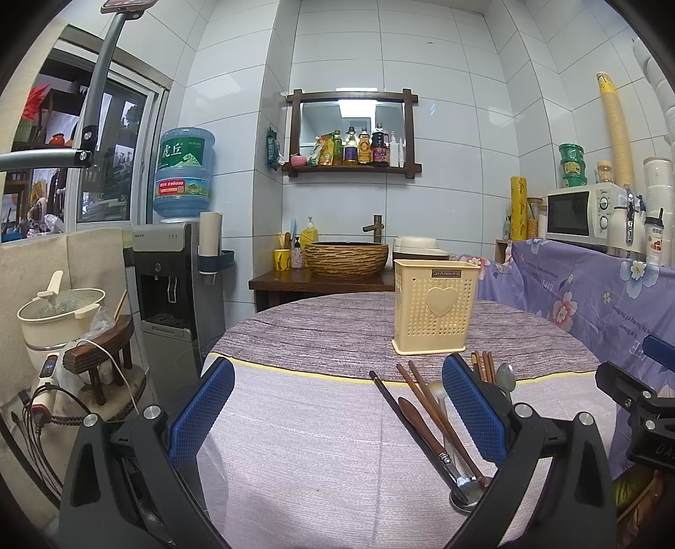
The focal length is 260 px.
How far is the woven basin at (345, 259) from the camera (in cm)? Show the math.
Actual span: about 14.3 cm
Edge pixels: (346, 242), (346, 278)
Span in the image = 278 - 242 = 36 px
Depth = focal length * actual span / span in the image = 260 * 14.3 / 36 = 103.3 cm
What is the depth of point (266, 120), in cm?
105.5
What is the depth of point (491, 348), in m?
0.42
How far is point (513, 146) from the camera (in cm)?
120.0
